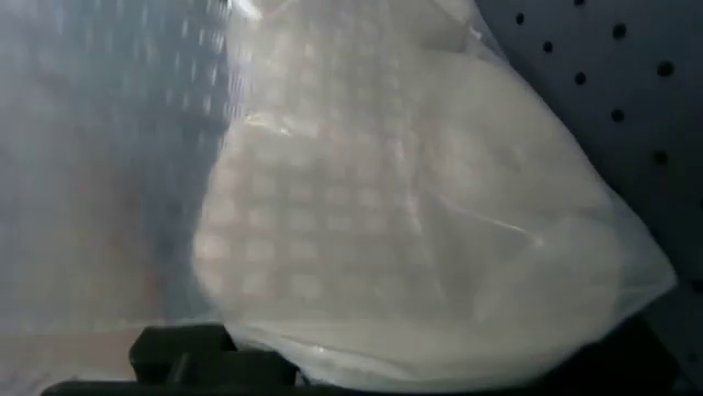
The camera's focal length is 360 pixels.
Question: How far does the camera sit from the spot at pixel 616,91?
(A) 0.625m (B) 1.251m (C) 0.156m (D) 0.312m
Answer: C

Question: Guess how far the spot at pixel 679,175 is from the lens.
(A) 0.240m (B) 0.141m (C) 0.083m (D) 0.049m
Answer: B

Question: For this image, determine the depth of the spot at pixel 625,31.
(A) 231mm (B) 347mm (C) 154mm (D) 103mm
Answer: C

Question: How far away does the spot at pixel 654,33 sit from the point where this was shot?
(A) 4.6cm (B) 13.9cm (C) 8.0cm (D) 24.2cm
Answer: B

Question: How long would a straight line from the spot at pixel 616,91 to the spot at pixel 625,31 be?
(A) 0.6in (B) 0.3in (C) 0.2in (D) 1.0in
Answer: D

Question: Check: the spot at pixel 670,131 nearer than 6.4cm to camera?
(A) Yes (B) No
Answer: B

